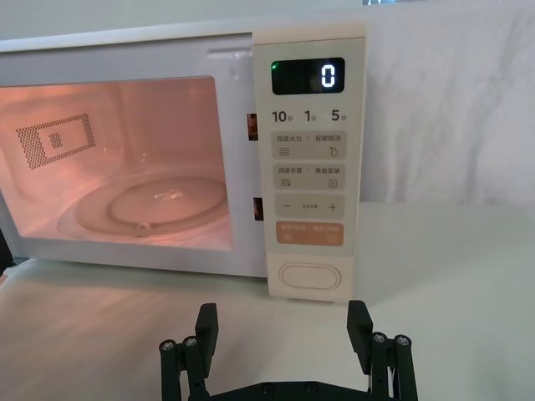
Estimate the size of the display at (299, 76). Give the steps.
Actual size ≈ 5.1 cm
Edge pixels: (272, 78), (344, 74)
Size in the image = √((344 - 272)² + (78 - 74)²) = 72 px
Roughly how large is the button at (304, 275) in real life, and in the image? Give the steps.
Actual size ≈ 5.8 cm
Edge pixels: (278, 274), (340, 278)
Size in the image = √((340 - 278)² + (278 - 274)²) = 62 px
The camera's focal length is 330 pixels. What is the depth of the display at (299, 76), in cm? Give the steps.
Distance = focal length · actual size / size in the image = 330 · 5.1 / 72 = 23.4 cm
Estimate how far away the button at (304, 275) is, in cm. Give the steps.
Distance = focal length · actual size / size in the image = 330 · 5.8 / 62 = 30.9 cm
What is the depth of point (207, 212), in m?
0.422
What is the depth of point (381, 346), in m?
0.140
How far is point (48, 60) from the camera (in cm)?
26.2
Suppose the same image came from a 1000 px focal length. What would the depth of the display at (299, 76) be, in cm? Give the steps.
Distance = focal length · actual size / size in the image = 1000 · 5.1 / 72 = 70.8 cm
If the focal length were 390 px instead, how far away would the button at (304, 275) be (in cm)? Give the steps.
Distance = focal length · actual size / size in the image = 390 · 5.8 / 62 = 36.5 cm
